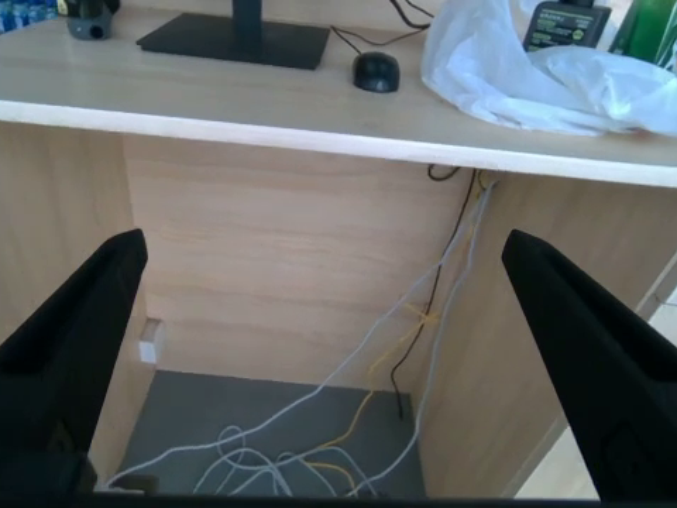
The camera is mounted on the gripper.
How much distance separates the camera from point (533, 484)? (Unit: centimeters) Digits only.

73.5

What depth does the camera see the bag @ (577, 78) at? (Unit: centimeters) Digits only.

41.7

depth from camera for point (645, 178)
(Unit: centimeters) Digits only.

43.9

